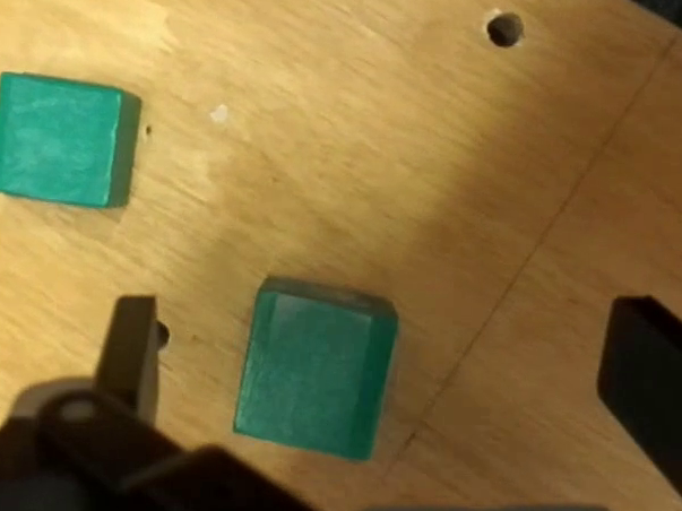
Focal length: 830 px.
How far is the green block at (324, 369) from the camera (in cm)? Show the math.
Physical size ≈ 3.7 cm
Opposite edges: (246, 354), (387, 382)
Size in the image = √((387 - 246)² + (382 - 354)²) = 144 px
Distance = focal length × physical size / size in the image = 830 × 3.7 / 144 = 21.3 cm
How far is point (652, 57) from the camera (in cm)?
22.7
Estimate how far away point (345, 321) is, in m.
0.21
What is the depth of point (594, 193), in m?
0.23
